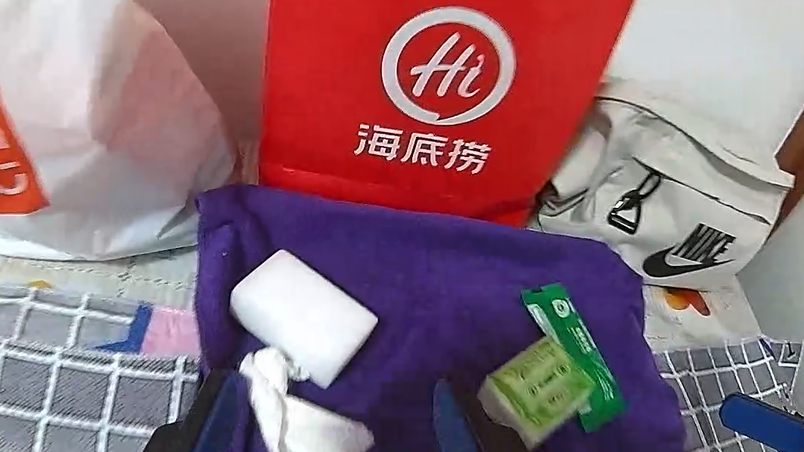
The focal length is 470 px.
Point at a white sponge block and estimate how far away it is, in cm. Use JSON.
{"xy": [282, 301], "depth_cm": 27.9}
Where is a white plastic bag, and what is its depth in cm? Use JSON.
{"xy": [60, 128], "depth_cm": 19.0}
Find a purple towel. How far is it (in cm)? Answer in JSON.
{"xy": [442, 281], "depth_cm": 35.4}
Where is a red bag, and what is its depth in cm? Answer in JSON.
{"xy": [446, 25], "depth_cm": 24.1}
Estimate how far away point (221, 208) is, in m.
0.303
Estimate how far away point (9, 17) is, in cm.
14.5
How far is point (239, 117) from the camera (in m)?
0.379
